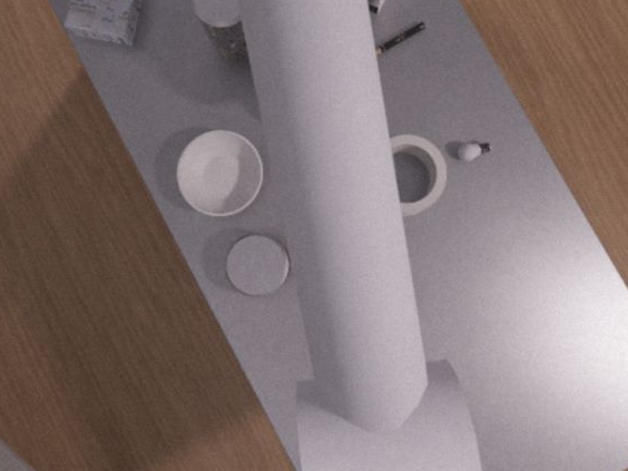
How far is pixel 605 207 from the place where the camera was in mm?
1267

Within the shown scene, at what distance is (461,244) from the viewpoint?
2.223 ft

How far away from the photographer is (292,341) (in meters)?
0.678

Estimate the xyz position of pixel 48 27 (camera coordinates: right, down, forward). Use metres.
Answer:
(-0.712, -0.558, 1.341)

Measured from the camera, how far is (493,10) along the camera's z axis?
4.277 ft

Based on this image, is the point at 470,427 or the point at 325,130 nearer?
the point at 325,130

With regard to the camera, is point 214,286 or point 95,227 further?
point 95,227

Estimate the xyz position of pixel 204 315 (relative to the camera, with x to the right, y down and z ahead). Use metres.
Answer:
(-0.282, 0.206, 1.287)

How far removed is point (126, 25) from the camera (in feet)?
2.230

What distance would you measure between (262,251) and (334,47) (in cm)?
42.8

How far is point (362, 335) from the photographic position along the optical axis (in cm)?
27.0

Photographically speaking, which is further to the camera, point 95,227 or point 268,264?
point 95,227

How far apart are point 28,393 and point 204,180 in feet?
3.179

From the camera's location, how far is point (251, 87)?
699mm

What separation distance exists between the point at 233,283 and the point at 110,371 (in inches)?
32.07

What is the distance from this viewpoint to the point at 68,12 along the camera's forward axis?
2.241ft

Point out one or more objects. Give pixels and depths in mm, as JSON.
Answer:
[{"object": "bowl", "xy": [219, 173], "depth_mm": 690}, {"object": "can", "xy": [256, 265], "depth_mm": 650}, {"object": "pencil", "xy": [400, 38], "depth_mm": 685}, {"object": "bulb", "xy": [472, 150], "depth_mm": 660}]

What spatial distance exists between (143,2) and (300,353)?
540 millimetres
